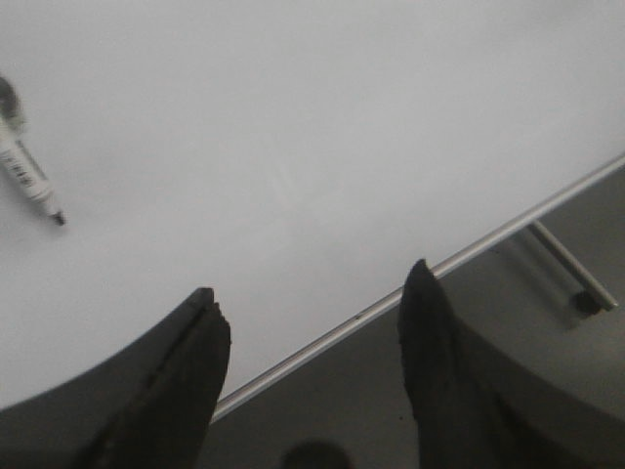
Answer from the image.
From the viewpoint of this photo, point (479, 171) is 18.1 in away.
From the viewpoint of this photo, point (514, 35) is 16.3 in away.
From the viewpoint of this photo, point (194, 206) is 13.9 in away.
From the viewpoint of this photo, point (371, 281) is 17.9 in away.
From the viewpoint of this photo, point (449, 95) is 16.1 in away.
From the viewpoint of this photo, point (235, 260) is 15.1 in away.
